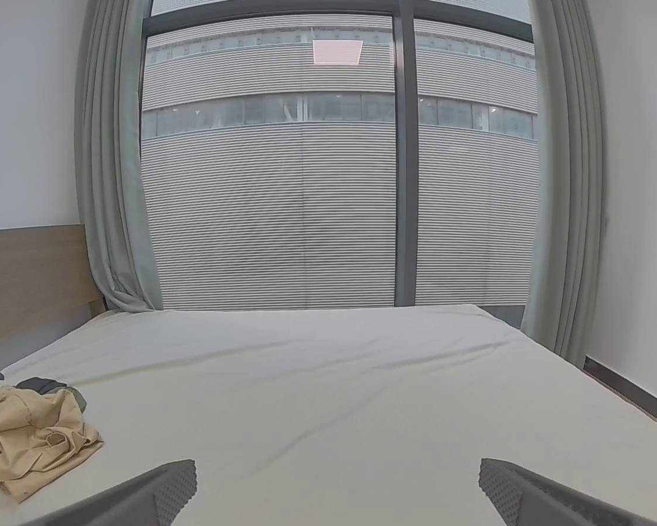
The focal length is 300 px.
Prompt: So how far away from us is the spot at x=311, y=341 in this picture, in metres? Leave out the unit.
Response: 1.02

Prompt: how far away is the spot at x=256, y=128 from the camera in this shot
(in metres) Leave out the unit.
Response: 1.51

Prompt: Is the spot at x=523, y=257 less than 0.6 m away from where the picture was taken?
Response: no

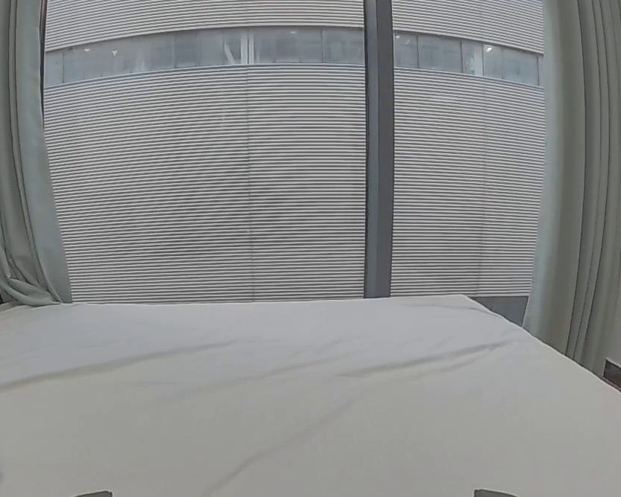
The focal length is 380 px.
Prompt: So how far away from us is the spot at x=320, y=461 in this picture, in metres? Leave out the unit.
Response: 0.52

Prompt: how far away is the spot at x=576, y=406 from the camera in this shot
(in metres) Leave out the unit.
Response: 0.65

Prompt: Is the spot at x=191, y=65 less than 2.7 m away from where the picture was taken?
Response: yes

